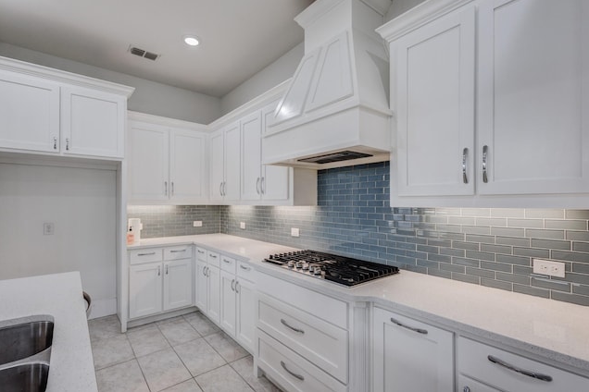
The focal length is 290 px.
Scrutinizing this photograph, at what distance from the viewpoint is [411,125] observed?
1709mm

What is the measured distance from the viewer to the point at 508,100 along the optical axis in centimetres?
133

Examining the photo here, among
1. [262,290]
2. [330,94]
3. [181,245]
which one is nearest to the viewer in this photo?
[330,94]

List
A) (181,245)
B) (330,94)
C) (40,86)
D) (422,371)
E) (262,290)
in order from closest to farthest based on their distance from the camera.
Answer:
(422,371) < (330,94) < (262,290) < (40,86) < (181,245)

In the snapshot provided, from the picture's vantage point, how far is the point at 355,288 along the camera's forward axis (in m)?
1.67

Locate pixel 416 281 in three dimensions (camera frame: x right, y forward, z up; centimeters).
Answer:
(77, 181, -54)

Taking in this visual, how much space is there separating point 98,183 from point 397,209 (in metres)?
3.51

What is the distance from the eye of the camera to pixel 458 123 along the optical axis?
150 cm

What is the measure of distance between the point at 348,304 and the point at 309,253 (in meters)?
1.05

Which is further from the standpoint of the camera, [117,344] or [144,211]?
[144,211]

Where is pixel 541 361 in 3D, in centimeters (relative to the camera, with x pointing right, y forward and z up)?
(90, 105, -60)

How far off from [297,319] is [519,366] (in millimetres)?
1206

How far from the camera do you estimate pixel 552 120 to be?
1218mm

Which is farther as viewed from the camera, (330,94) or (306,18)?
(306,18)

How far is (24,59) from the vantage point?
3.07 m

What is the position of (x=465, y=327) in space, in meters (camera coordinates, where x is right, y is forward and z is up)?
(0.72, 1.20, -0.55)

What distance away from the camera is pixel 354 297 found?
1569 millimetres

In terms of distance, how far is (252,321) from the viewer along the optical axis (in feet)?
8.37

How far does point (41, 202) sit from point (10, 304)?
232cm

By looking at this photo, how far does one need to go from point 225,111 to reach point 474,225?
380cm

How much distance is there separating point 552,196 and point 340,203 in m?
1.53

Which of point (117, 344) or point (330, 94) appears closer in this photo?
point (330, 94)

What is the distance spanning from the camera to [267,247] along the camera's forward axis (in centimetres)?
317
